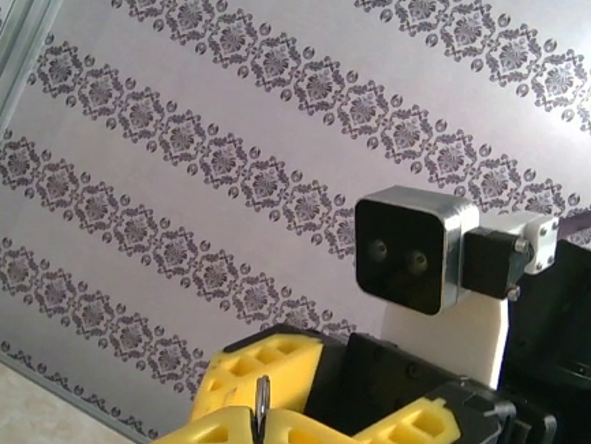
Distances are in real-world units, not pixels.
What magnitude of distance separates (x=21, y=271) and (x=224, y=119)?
1.132ft

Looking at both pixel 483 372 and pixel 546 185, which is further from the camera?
pixel 546 185

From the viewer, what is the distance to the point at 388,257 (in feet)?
0.69

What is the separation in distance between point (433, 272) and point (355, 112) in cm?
48.2

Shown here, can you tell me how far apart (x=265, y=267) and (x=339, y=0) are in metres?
0.33

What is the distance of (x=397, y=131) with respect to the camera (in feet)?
2.15

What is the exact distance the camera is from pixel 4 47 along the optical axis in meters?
0.64

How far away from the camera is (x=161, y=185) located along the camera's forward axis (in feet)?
2.22

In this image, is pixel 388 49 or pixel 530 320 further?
pixel 388 49

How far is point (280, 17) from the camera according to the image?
647 millimetres

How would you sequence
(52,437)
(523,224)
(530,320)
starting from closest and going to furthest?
(523,224) < (530,320) < (52,437)

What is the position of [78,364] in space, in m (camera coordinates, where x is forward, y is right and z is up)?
(0.709, -0.298, -0.195)

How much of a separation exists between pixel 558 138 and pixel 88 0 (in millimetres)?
590

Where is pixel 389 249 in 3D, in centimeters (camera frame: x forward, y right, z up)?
(20.8, 3.6, -1.1)

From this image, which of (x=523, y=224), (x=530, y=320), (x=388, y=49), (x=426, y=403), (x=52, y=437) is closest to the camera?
(x=426, y=403)

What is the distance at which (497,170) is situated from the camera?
0.65 metres

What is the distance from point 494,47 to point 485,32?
2.0 centimetres

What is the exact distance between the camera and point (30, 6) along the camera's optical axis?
64.1 cm

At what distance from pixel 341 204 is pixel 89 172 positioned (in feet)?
1.07

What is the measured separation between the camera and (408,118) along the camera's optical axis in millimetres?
652

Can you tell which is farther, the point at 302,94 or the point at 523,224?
the point at 302,94

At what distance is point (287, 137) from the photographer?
0.66 m

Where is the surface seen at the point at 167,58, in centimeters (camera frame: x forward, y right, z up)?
(65.9, -15.9, 20.2)
